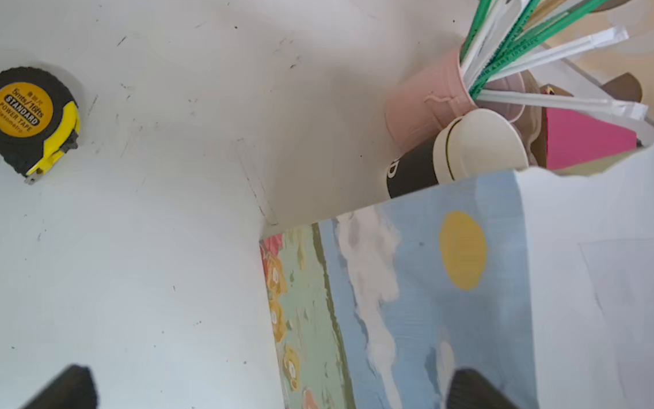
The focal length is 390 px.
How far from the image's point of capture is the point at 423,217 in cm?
16.3

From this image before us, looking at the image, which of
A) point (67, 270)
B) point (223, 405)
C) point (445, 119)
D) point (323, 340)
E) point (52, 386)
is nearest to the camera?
point (52, 386)

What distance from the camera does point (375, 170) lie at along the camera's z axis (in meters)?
0.465

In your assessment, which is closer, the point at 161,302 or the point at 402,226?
the point at 402,226

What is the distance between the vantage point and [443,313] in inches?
6.17

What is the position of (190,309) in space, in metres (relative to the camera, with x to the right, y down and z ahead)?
(-0.123, 0.086, 0.336)

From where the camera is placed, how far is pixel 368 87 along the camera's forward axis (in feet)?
1.582

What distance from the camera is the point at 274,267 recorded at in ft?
1.121

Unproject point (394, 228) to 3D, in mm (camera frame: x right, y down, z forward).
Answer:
(28, 9, 177)

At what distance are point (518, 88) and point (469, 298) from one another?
36.4 centimetres

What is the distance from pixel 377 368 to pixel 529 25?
358 millimetres

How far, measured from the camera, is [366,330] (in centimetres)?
20.6

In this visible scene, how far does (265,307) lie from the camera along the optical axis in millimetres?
371

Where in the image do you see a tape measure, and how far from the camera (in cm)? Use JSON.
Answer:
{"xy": [23, 120], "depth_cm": 26.2}

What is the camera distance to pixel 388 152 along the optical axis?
18.88 inches

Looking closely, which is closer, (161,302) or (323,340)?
(323,340)

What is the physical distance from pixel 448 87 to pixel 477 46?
0.148 feet

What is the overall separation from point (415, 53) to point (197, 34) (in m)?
0.300
